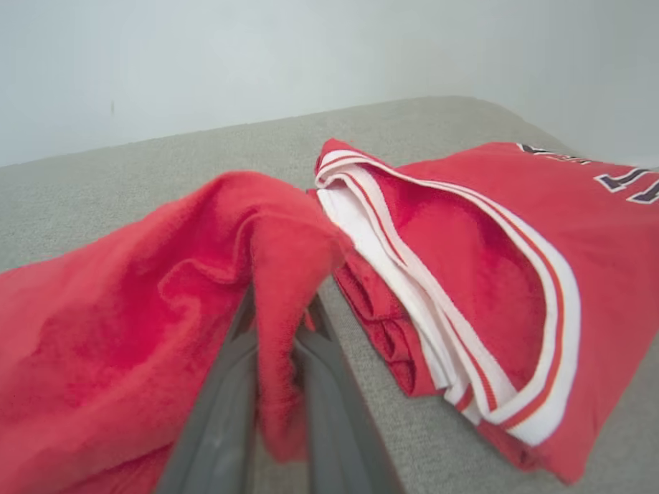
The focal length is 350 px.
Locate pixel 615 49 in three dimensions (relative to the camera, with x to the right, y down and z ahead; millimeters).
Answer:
(472, -327, 633)

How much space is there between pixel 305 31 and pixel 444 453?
0.544 meters

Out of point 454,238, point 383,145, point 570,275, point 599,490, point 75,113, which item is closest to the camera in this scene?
point 599,490

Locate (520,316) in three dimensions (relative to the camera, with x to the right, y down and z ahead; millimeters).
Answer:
(83, 31, 159)

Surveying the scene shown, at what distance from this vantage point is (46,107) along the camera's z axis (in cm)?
48.1

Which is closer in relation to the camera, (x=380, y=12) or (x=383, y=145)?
(x=383, y=145)

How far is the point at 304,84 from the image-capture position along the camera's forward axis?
0.554 m

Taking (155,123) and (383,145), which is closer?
(383,145)

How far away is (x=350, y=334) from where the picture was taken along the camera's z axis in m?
0.173

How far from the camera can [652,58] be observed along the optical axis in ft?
2.159

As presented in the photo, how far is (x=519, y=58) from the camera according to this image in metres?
0.607

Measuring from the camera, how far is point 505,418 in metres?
0.121

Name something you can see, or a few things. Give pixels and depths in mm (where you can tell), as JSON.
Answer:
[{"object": "red cloth", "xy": [84, 338]}, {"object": "red jersey", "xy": [479, 229], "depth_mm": 196}]

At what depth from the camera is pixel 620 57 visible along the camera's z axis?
2.112 ft

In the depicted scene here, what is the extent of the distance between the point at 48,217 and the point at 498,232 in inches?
11.97

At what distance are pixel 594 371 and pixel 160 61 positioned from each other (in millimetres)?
576

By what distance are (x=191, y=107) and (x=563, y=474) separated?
1.911ft

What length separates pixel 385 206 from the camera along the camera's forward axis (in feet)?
0.664
